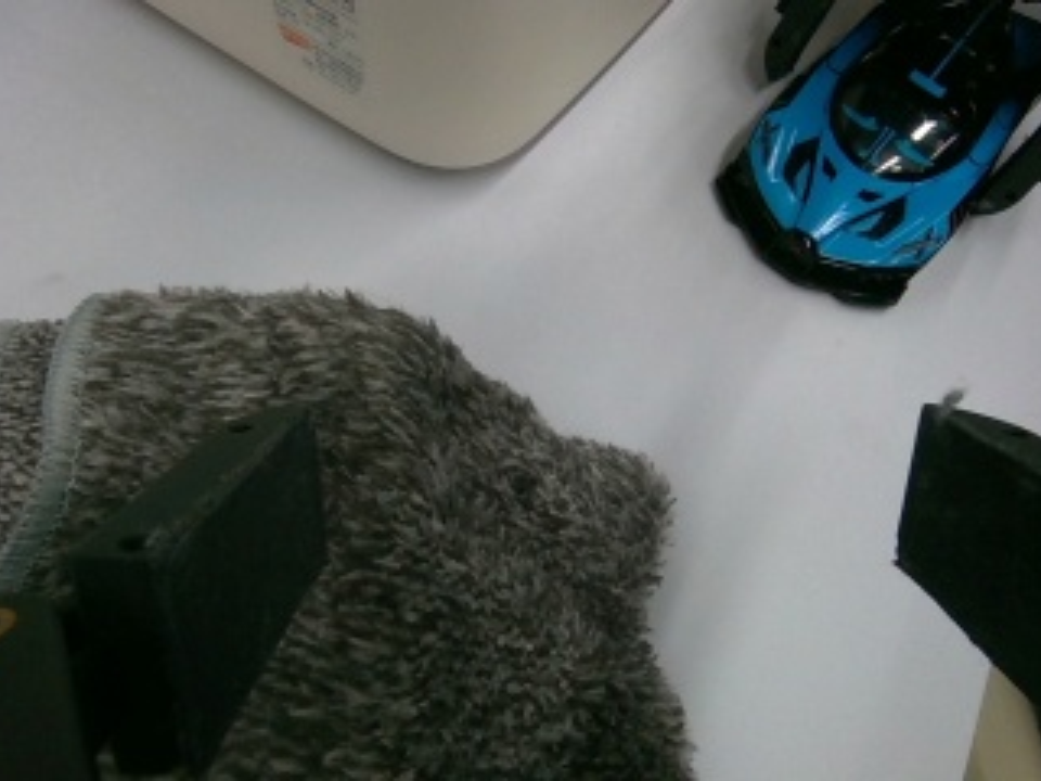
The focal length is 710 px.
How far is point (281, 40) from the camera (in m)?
0.180
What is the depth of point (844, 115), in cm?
21.6
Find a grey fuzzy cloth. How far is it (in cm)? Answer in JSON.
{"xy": [466, 668], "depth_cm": 10.7}
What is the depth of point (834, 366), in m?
0.207
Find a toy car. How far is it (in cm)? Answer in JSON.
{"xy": [853, 177], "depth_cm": 20.9}
